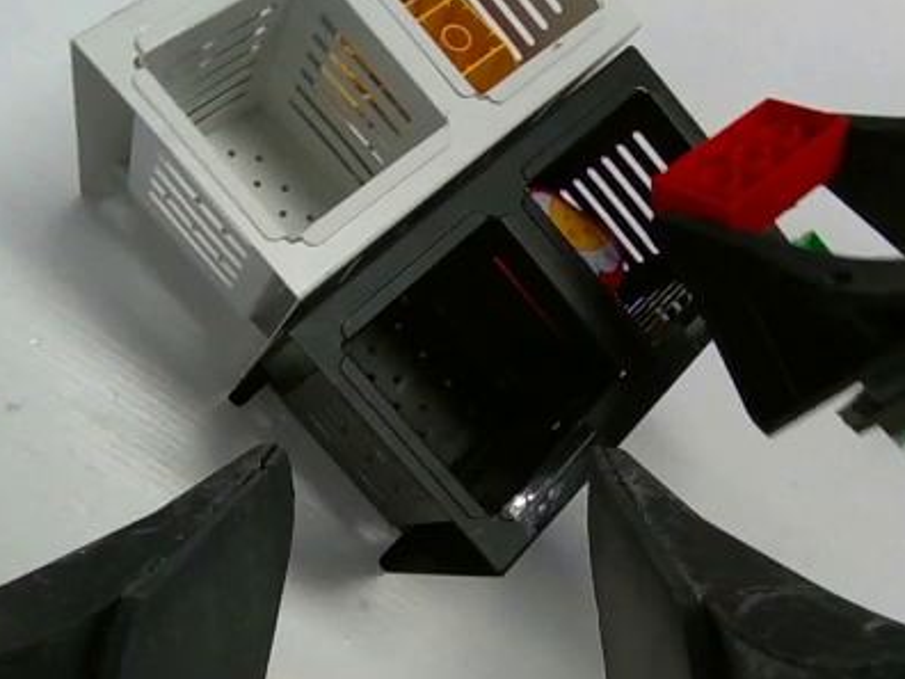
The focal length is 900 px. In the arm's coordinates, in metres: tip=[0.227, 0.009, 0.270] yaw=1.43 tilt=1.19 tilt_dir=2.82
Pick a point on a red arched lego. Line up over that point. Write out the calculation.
Red arched lego: pixel (778, 152)
Where the gripper would land: (203, 547)
Gap right in the picture ≈ 0.145 m
Gap up in the picture ≈ 0.123 m
Picture right, in the arm's axes = (cos(yaw), sin(yaw)) = (cos(1.43), sin(1.43)) = (0.140, 0.990)
Picture up, in the arm's axes = (-sin(yaw), cos(yaw)) = (-0.990, 0.140)
Move = gap right * picture right + gap up * picture up = 0.145 * (0.140, 0.990) + 0.123 * (-0.990, 0.140) = (-0.101, 0.161) m
Goal = tip + move = (0.227, 0.009) + (-0.101, 0.161) = (0.126, 0.170) m
Distance to move = sqrt((-0.101)^2 + 0.161^2) = 0.190 m
Already lined up (within 0.02 m)? 0.190 >= 0.02, so no
